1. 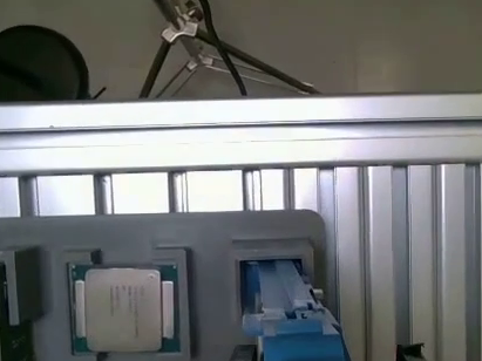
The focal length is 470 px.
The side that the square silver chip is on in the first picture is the left.
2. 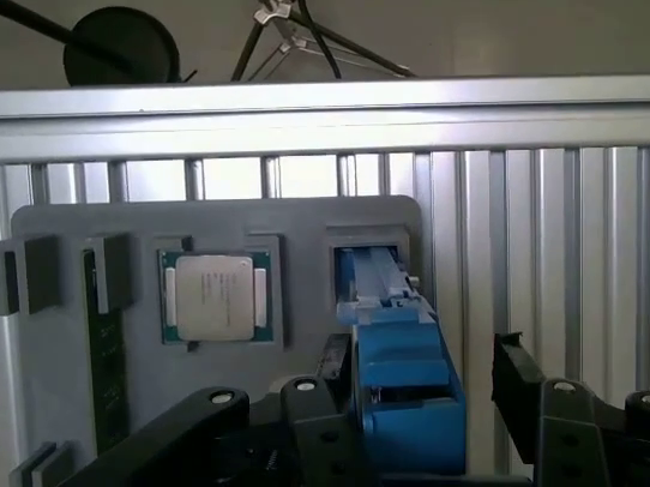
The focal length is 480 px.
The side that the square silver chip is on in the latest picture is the left.
